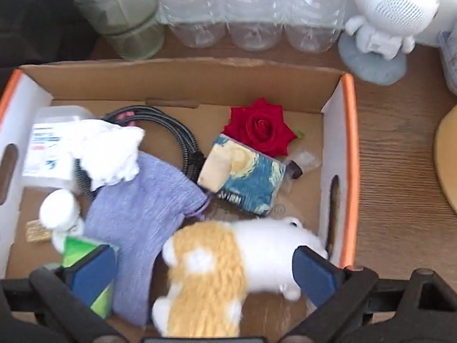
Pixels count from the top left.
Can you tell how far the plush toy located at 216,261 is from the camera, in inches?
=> 8.5 in
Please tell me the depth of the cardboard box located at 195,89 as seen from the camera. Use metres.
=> 0.300 m
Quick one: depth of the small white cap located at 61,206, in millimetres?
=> 284 mm
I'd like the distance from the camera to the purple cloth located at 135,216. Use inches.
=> 10.6 in
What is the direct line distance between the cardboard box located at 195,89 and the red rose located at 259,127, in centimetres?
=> 7.6 cm
